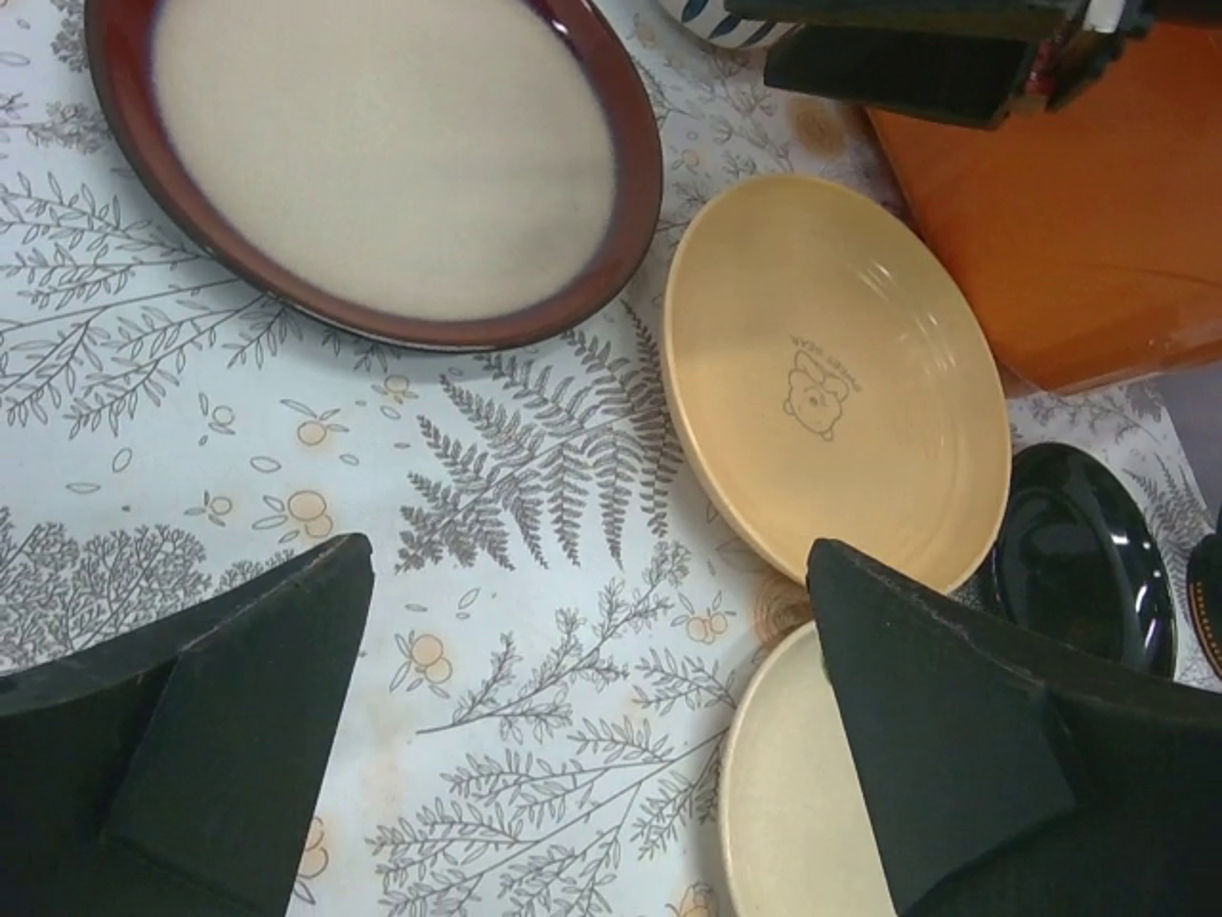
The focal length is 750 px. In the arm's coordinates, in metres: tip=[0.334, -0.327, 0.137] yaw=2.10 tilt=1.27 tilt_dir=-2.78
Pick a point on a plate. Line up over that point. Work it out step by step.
Plate: at (799, 849)
Going straight down, the gripper lands at: (425, 624)
Gap right in the picture: about 0.148 m
Gap up in the picture: about -0.074 m
Picture right, in the arm's axes = (cos(yaw), sin(yaw)) = (cos(2.10), sin(2.10)) = (-0.505, 0.863)
Picture up, in the arm's axes = (-sin(yaw), cos(yaw)) = (-0.863, -0.505)
Move = gap right * picture right + gap up * picture up = 0.148 * (-0.505, 0.863) + (-0.074) * (-0.863, -0.505) = (-0.011, 0.165) m
Goal = tip + move = (0.334, -0.327) + (-0.011, 0.165) = (0.323, -0.162) m
Distance to move = sqrt((-0.011)^2 + 0.165^2) = 0.165 m
Already lined up (within 0.02 m)? 0.165 >= 0.02, so no
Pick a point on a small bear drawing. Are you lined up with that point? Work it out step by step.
Small bear drawing: at (816, 392)
Going straight down, the gripper lands at: (425, 624)
Gap right in the picture: about 0.168 m
Gap up in the picture: about 0.115 m
Picture right, in the arm's axes = (cos(yaw), sin(yaw)) = (cos(2.10), sin(2.10)) = (-0.505, 0.863)
Picture up, in the arm's axes = (-sin(yaw), cos(yaw)) = (-0.863, -0.505)
Move = gap right * picture right + gap up * picture up = 0.168 * (-0.505, 0.863) + 0.115 * (-0.863, -0.505) = (-0.184, 0.087) m
Goal = tip + move = (0.334, -0.327) + (-0.184, 0.087) = (0.150, -0.240) m
Distance to move = sqrt((-0.184)^2 + 0.087^2) = 0.204 m
Lined up (within 0.02 m)? 0.204 >= 0.02, so no
